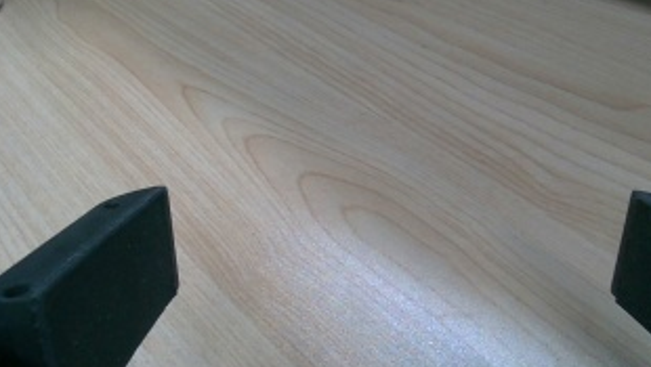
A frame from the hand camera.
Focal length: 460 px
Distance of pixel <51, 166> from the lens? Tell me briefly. The distance from the camera to pixel <51, 166> is 17.3 cm.
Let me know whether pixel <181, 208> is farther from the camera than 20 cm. nope
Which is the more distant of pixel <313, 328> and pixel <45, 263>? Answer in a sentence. When pixel <313, 328> and pixel <45, 263> are compared by camera distance, the farther is pixel <313, 328>.
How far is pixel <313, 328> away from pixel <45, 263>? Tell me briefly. Pixel <313, 328> and pixel <45, 263> are 8.0 cm apart.
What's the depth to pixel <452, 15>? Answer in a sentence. As far as I can tell, pixel <452, 15> is 25.1 cm from the camera.
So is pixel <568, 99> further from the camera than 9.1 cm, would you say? yep
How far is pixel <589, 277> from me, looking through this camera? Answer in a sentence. From where the picture was taken, pixel <589, 277> is about 14.2 cm away.
